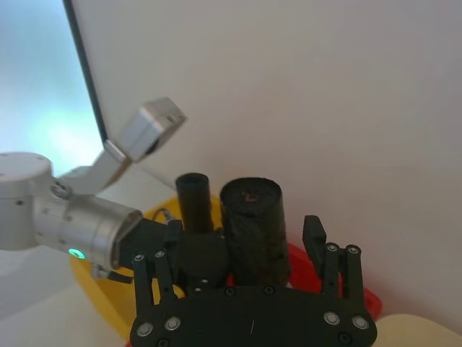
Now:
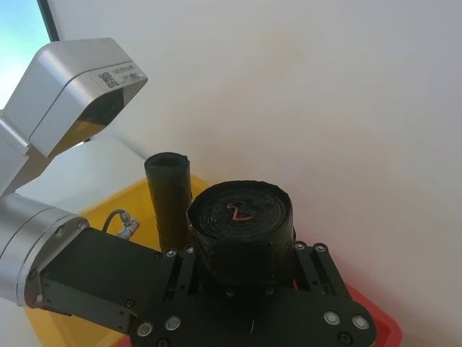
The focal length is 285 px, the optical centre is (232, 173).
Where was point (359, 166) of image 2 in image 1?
[337, 174]
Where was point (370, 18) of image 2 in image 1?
[331, 70]
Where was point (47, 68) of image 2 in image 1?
[142, 115]
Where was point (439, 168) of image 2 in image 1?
[389, 169]
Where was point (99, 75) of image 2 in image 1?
[166, 117]
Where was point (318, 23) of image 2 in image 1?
[297, 74]
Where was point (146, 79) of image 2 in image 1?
[187, 118]
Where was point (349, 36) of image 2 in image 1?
[318, 82]
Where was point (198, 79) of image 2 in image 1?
[213, 116]
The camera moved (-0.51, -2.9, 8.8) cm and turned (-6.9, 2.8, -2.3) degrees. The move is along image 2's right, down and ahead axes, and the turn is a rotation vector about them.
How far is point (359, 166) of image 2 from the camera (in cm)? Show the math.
Same point in image 1: (337, 174)
Lens distortion: small
With the camera's turn undone = (337, 174) rotated by (6.9, -2.8, 2.3) degrees = (323, 144)
Parallax in x = 323 - 359 = -36 px
Pixels from centre = 323 - 232 = 91 px
Depth = (focal length · move right - pixels from centre · move ahead) / parallax = (285 · (-0.51) - 91 · 8.8) / (-36) = (-145.35 - 800.8) / (-36) = -946.15 / (-36) = 26.3 cm
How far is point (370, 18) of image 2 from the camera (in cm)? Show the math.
Same point in image 1: (331, 70)
Lens distortion: small
With the camera's turn undone = (331, 70) rotated by (6.9, -2.8, 2.3) degrees = (325, 35)
Parallax in x = 325 - 370 = -45 px
Pixels from centre = 325 - 232 = 93 px
Depth = (focal length · move right - pixels from centre · move ahead) / parallax = (285 · (-0.51) - 93 · 8.8) / (-45) = (-145.35 - 818.4) / (-45) = -963.75 / (-45) = 21.4 cm
